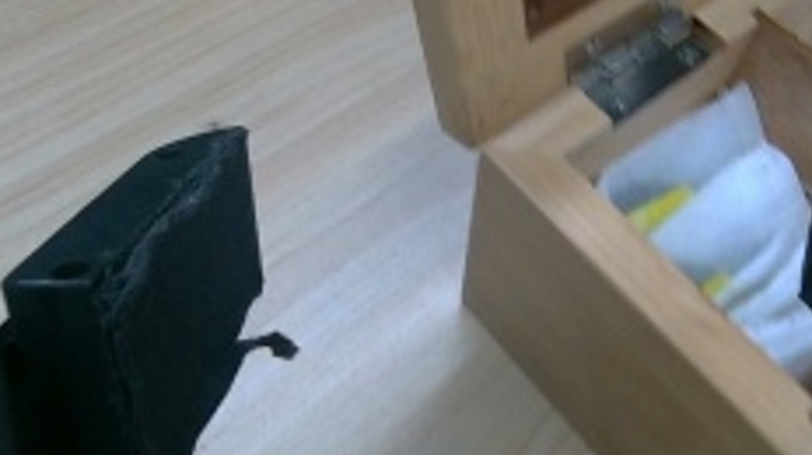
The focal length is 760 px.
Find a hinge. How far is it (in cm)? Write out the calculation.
Location: (635, 61)
Opposite edges: (617, 24), (660, 88)
Span in the image = sqrt((660 - 617)^2 + (88 - 24)^2) = 77 px
Real span ≈ 1.8 cm
Depth = focal length * real span / span in the image = 760 * 1.8 / 77 = 17.8 cm
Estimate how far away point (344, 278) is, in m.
0.219
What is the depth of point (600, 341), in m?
0.161
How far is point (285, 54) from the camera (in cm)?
26.3
